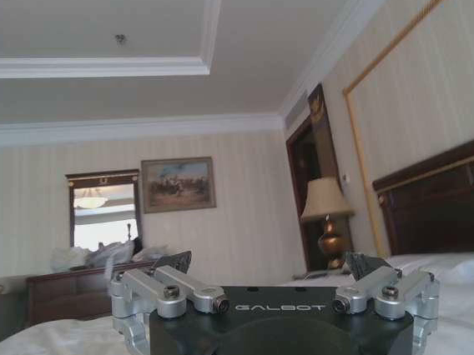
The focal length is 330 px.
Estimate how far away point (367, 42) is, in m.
2.309
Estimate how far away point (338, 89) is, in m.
2.763
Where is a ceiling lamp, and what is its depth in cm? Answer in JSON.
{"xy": [91, 199], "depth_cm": 348.3}
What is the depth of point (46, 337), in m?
1.256
